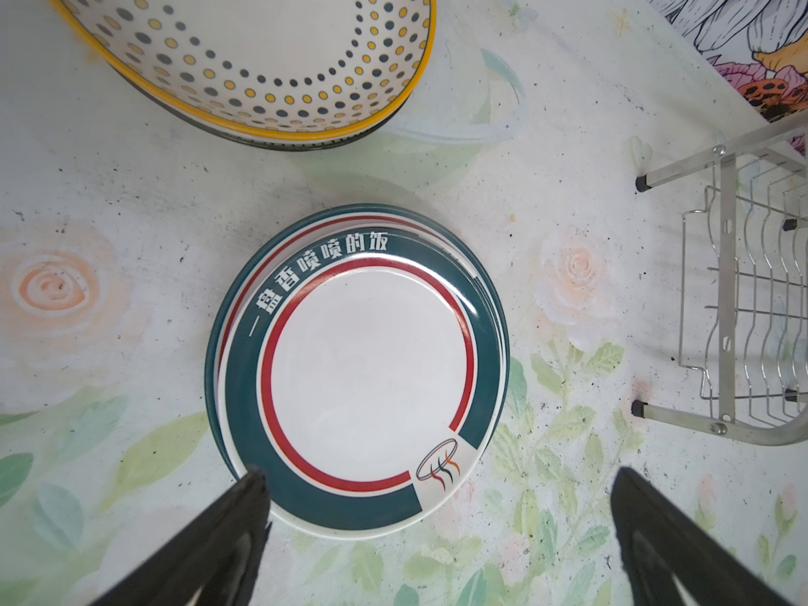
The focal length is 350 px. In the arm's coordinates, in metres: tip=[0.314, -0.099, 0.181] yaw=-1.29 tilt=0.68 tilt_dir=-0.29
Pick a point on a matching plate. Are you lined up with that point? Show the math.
Matching plate: at (360, 358)
Where the gripper would land if lowered vertically: (346, 393)
Error right in the image ~ 0.010 m
Error up in the image ~ 0.022 m
Image right, in the arm's axes = (cos(yaw), sin(yaw)) = (cos(-1.29), sin(-1.29)) = (0.277, -0.961)
Image up, in the arm's axes = (-sin(yaw), cos(yaw)) = (0.961, 0.277)
Move = error right * image right + error up * image up = 0.010 * (0.277, -0.961) + 0.022 * (0.961, 0.277) = (0.024, -0.004) m
Goal = tip + move = (0.314, -0.099) + (0.024, -0.004) = (0.338, -0.103) m
Length of the move = sqrt(0.024**2 + (-0.004)**2) = 0.024 m
Lined up (within 0.02 m)? 0.024 >= 0.02, so no
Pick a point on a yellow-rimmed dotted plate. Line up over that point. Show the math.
Yellow-rimmed dotted plate: at (281, 69)
Where the gripper would land if lowered vertically: (346, 393)
Error right in the image ~ -0.046 m
Error up in the image ~ 0.190 m
Image right, in the arm's axes = (cos(yaw), sin(yaw)) = (cos(-1.29), sin(-1.29)) = (0.277, -0.961)
Image up, in the arm's axes = (-sin(yaw), cos(yaw)) = (0.961, 0.277)
Move = error right * image right + error up * image up = -0.046 * (0.277, -0.961) + 0.190 * (0.961, 0.277) = (0.170, 0.097) m
Goal = tip + move = (0.314, -0.099) + (0.170, 0.097) = (0.484, -0.002) m
Length of the move = sqrt(0.170**2 + 0.097**2) = 0.196 m
Lined up before the move (within 0.02 m)? 0.196 >= 0.02, so no
